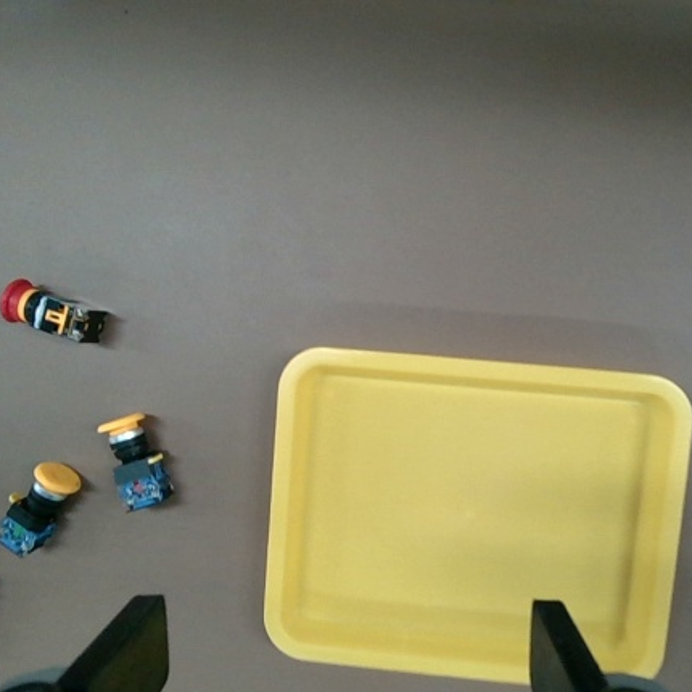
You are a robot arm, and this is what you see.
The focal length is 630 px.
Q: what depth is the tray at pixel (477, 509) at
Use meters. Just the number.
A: 0.533
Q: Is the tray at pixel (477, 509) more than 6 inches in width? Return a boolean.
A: true
